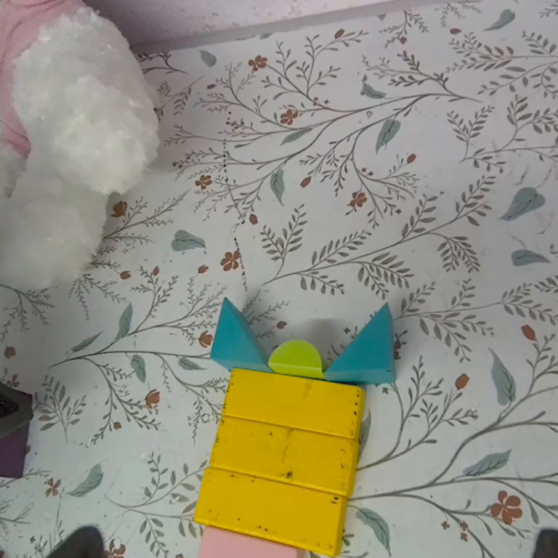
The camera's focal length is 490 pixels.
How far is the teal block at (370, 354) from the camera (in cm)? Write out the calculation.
Actual span ≈ 3.1 cm
Opposite edges: (354, 340), (394, 375)
Span in pixels = √((394 − 354)² + (375 − 340)²) = 53 px
Distance = focal length × actual span ÷ span in pixels = 490 × 3.1 ÷ 53 = 28.7 cm
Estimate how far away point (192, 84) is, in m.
0.469
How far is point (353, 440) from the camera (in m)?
0.291
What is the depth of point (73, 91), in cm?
31.4
